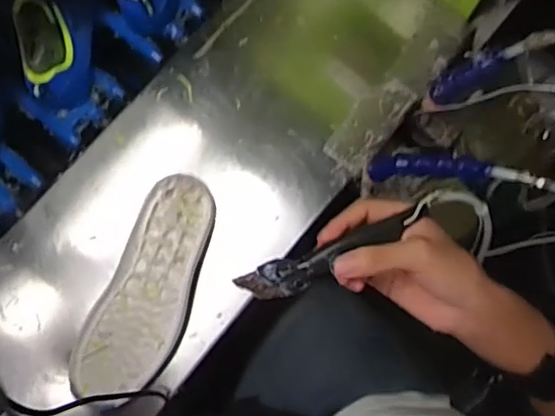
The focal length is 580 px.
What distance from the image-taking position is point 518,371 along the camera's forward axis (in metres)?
0.447

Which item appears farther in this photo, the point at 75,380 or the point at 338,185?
the point at 338,185

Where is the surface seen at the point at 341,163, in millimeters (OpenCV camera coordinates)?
(70, -48, 627)

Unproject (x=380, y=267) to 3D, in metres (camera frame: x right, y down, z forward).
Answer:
(0.073, 0.042, 0.408)

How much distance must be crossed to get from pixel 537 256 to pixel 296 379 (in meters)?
0.789

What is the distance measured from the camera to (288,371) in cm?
71.2

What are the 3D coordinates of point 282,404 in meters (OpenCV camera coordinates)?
(0.006, 0.238, 0.697)

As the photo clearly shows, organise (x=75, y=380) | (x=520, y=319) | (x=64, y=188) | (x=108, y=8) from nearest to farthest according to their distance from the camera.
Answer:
1. (x=520, y=319)
2. (x=75, y=380)
3. (x=64, y=188)
4. (x=108, y=8)

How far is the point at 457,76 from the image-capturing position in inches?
22.36

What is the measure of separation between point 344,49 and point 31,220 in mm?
544

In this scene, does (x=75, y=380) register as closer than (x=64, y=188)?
Yes

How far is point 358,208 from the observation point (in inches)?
17.10

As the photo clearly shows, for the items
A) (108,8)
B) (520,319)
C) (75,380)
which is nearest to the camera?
(520,319)

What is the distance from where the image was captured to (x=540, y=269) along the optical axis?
1268 millimetres

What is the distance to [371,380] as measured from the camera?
2.322 feet

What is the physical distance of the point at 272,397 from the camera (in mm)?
706

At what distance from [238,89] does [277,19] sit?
0.316ft

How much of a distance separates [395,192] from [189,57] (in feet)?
0.934

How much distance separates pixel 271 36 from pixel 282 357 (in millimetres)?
389

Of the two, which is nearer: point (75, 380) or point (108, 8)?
point (75, 380)

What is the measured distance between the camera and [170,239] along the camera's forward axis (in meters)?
0.591

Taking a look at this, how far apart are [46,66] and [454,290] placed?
462mm

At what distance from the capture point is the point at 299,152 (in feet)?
2.073
